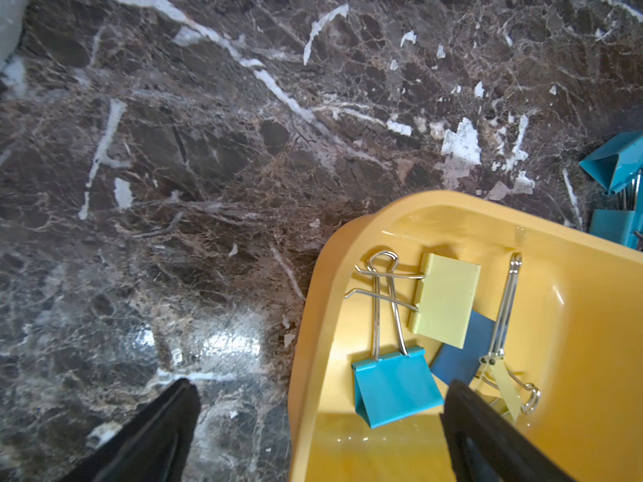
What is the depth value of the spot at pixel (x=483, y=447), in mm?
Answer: 76
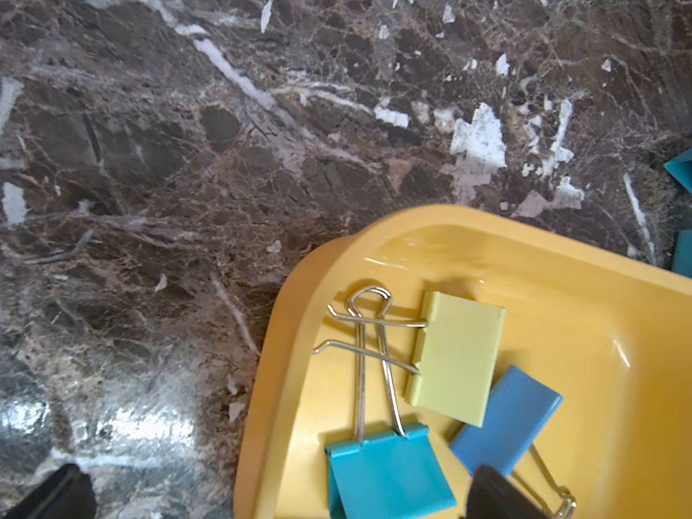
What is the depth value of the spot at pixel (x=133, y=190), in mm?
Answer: 145
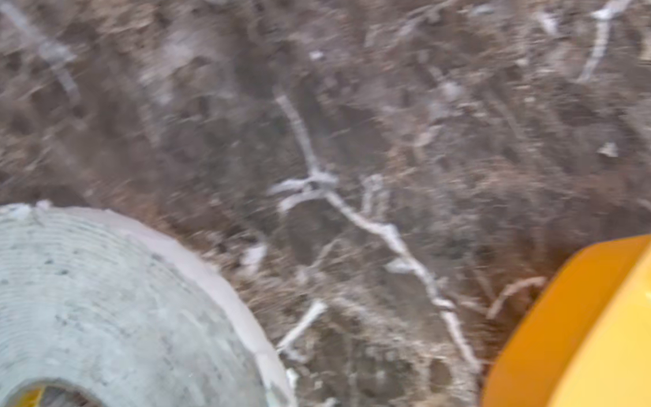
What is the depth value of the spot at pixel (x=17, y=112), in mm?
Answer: 183
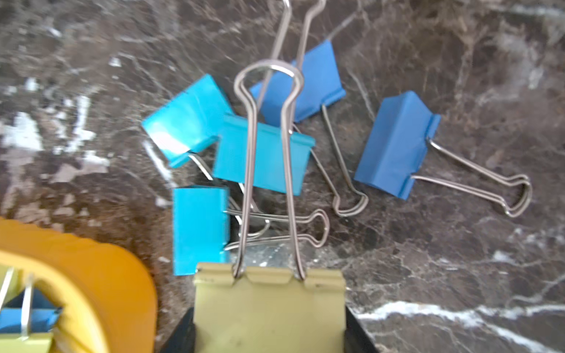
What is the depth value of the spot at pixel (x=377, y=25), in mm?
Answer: 161
